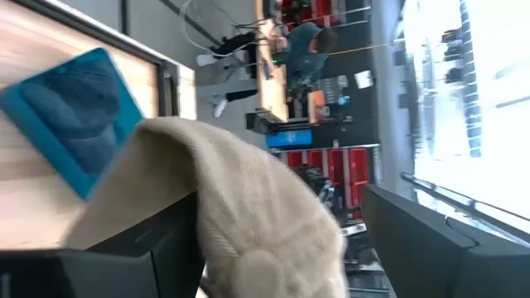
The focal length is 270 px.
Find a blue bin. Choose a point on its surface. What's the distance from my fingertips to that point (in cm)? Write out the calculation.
Where the fingertips would meet: pixel (292, 198), depth ≈ 11.0 cm
Blue bin: pixel (70, 108), depth ≈ 44.6 cm
Forward = object depth − fingertip depth = 44.6 − 11.0 = 33.6 cm
Right of the fingertips ≈ -34.0 cm
Down from the fingertips ≈ -9.3 cm
Distance = √(forward² + right² + down²) = √(33.6² + (-34.0)² + (-9.3)²) = 48.7 cm
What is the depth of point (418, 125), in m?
4.496
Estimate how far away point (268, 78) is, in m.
2.096
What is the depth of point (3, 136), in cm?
39.5
